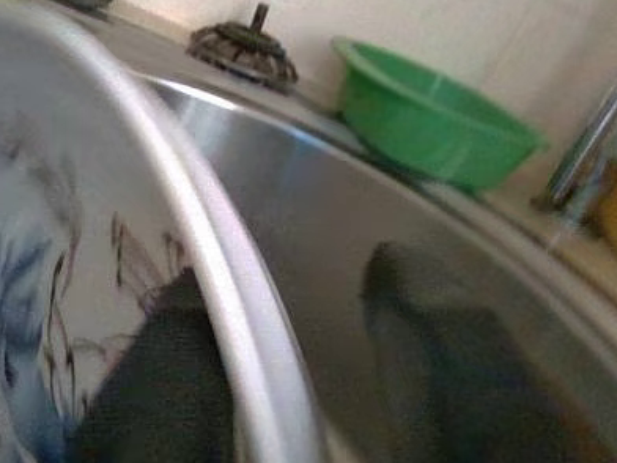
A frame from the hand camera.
Estimate how far from the lens the spot at (230,123) is. In inches, please.
Somewhere near 13.8 inches.
Estimate how far from the lens the spot at (576,218) is. In inches, please.
Somewhere near 16.2 inches.
Estimate how far from the lens the spot at (90,10) is. In inches, please.
Somewhere near 14.7 inches.
Estimate how far from the lens the spot at (150,162) is. In inches, please.
Somewhere near 3.3 inches.
Estimate how far from the lens the spot at (342,164) is. In inches, please.
Somewhere near 14.1 inches.
Estimate how far from the lens the spot at (430,41) is. In inches, please.
Somewhere near 17.6 inches.
